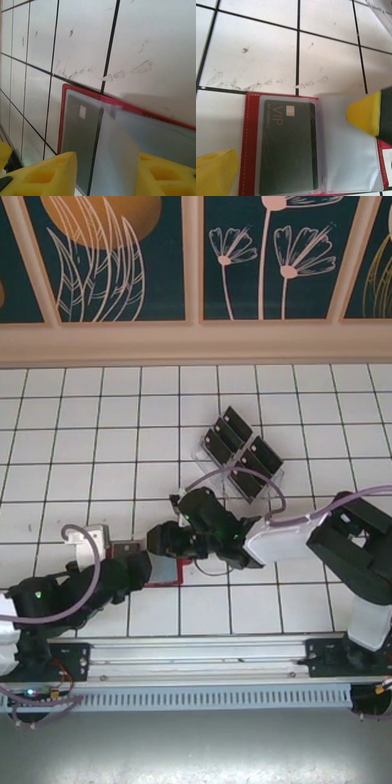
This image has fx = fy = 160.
fingertip-to-black credit card seen at column 287, row 147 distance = 69 mm
fingertips to the card holder seen at column 248, row 139 along approach axis = 50 mm
the card holder seen at column 248, row 139 lateral side vs the fingertips = Left
